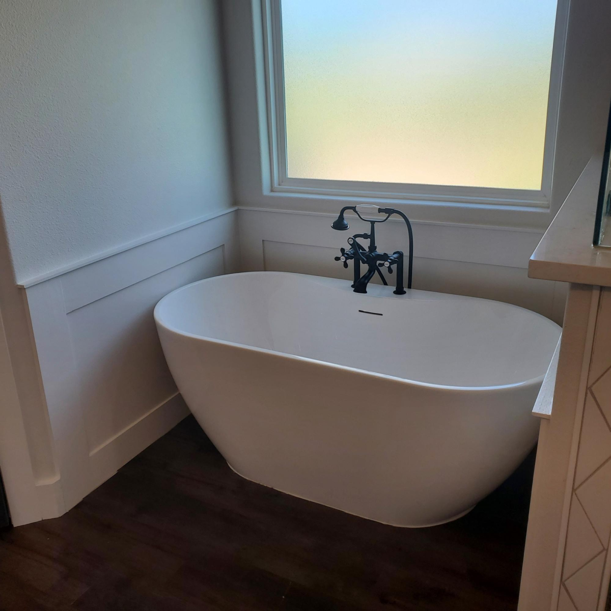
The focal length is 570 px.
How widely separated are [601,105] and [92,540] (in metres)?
2.18

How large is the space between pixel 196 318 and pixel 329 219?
708 millimetres

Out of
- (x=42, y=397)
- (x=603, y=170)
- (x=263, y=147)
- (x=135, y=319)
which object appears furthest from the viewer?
(x=263, y=147)

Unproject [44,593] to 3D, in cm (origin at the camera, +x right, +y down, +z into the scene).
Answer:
(-75, 83, 162)

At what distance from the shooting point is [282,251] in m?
2.62

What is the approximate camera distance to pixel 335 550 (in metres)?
1.74

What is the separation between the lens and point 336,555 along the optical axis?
5.65ft

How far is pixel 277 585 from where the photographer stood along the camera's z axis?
1.62 m

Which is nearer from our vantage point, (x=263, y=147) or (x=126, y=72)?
(x=126, y=72)

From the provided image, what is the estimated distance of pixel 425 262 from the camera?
2.32m

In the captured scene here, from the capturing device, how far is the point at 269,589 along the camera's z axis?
1.61 metres

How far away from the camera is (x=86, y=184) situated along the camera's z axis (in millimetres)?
1857

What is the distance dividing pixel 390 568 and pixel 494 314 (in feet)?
3.12

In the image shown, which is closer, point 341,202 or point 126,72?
point 126,72

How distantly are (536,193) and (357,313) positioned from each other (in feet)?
2.70

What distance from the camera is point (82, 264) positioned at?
72.8 inches

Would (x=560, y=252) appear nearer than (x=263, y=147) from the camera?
Yes

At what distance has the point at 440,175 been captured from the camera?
2.30 metres

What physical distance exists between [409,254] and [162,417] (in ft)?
3.98

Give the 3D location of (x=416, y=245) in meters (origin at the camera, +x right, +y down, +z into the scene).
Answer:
(0.45, -0.24, 2.30)

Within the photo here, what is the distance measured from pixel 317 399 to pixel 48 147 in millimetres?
1114

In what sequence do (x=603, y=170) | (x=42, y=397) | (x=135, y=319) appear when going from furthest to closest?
(x=135, y=319) > (x=42, y=397) > (x=603, y=170)

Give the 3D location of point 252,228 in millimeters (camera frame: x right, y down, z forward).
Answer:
(-250, -362, 2652)
